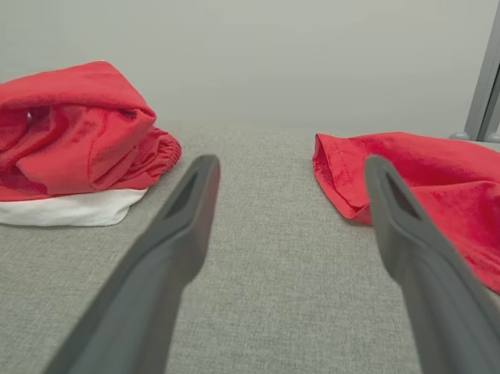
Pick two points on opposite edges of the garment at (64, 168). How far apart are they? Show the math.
Actual span ≈ 12.3 cm
Endpoints: (45, 71), (76, 225)
Span in the image = sqrt((76 - 45)^2 + (225 - 71)^2) = 157 px
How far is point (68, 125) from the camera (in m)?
0.283
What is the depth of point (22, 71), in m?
0.782
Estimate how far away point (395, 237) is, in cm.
8.1
